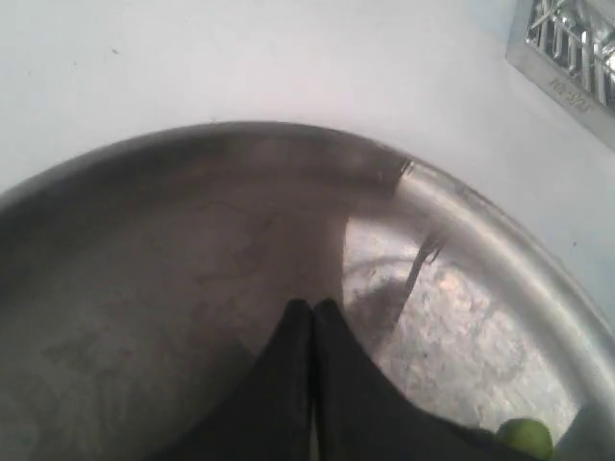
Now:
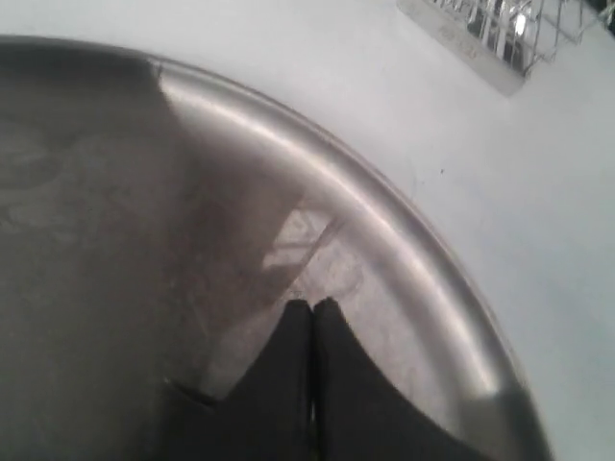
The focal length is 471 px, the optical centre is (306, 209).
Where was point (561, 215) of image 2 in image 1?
out of view
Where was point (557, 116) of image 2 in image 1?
out of view
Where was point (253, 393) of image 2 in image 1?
on the gripper
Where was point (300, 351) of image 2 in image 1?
on the gripper
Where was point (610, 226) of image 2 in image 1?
out of view
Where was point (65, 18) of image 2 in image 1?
[244, 105]
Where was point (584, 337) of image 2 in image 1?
out of view
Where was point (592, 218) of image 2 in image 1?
out of view
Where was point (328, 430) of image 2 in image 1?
on the gripper
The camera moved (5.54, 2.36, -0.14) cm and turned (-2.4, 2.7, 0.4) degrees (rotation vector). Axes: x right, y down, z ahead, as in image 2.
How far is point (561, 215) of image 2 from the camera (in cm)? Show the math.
In image 1: out of view, so can't triangulate
Depth by eye ≈ 26.4 cm
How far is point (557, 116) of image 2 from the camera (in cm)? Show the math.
In image 1: out of view, so can't triangulate
Depth by eye ≈ 32.5 cm
